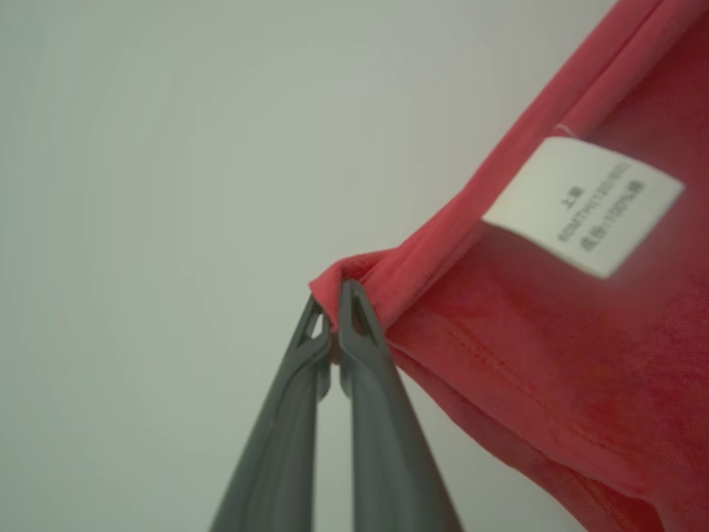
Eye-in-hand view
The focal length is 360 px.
Prompt: depth of point x=272, y=318
Response: 12.8 in

Prompt: depth of point x=417, y=112
Response: 12.8 in

Prompt: depth of point x=220, y=417
Response: 12.6 in

Prompt: depth of point x=275, y=207
Response: 12.6 in

Prompt: depth of point x=442, y=68
Response: 12.8 in

Prompt: depth of point x=276, y=170
Response: 12.6 in

Prompt: How far into the scene is point x=176, y=145, counting from the camera?
Response: 12.4 in

Prompt: how far away is point x=275, y=207 from point x=220, y=417
Response: 8.0 in

